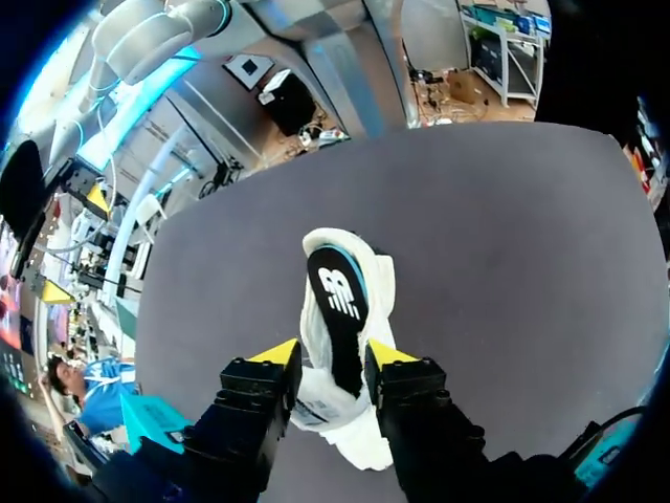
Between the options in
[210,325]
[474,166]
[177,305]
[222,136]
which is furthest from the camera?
[222,136]

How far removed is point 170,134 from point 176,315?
338.7 centimetres

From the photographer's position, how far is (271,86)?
4.557ft

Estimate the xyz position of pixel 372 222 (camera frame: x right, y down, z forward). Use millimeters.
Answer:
(59, -51, 330)

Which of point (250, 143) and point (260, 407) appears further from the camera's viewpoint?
point (250, 143)

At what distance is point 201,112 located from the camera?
1260mm

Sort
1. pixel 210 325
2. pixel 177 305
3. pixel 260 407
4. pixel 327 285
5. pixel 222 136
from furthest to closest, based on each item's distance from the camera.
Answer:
pixel 222 136 → pixel 177 305 → pixel 210 325 → pixel 327 285 → pixel 260 407

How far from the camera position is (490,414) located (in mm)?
165

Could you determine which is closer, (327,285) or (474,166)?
(327,285)

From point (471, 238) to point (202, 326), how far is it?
52.7 cm

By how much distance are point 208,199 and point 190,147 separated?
2.461 metres

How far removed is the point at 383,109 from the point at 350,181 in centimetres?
42.4

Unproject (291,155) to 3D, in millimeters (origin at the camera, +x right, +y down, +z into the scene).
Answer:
(-366, -890, 1789)

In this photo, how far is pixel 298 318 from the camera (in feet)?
1.056

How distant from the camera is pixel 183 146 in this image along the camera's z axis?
2.147 meters

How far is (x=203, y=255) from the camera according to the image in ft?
1.612

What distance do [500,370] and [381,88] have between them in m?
0.741

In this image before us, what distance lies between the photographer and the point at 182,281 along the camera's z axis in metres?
0.502

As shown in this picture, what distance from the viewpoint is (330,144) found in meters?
1.080

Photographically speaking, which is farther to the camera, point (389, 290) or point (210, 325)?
point (210, 325)

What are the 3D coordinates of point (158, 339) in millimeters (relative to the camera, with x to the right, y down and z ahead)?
(-529, 249, 482)

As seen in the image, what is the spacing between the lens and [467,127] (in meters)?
0.317

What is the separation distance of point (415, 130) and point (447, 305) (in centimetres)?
33.1
